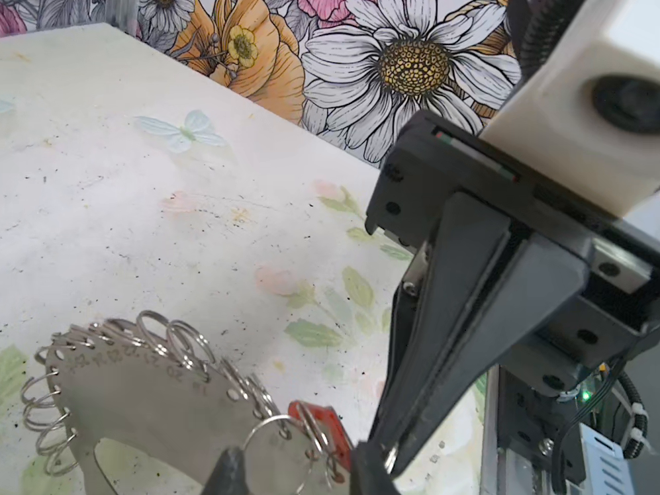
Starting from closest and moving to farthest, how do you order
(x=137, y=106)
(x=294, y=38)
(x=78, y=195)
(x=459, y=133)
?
(x=459, y=133), (x=78, y=195), (x=137, y=106), (x=294, y=38)

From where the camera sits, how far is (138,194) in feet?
1.435

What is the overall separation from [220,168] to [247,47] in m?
0.312

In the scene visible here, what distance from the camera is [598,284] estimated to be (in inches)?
6.27

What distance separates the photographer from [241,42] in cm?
73.3

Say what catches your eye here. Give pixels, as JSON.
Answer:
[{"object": "keyring", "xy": [251, 394]}]

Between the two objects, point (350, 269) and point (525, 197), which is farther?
point (350, 269)

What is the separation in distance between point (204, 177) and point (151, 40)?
445 millimetres

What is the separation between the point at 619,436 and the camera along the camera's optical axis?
44.6 cm

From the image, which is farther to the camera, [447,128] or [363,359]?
[363,359]

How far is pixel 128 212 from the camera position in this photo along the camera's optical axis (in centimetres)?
41.3

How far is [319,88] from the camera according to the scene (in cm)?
72.6

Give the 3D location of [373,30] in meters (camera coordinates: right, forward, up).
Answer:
(0.063, 0.657, 0.306)

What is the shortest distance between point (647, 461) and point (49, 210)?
57.5 cm

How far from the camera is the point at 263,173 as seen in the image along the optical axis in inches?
21.68

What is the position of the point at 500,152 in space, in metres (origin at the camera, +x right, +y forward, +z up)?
(0.058, 0.158, 0.031)

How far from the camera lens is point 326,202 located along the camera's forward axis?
1.809ft

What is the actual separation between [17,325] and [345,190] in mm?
392
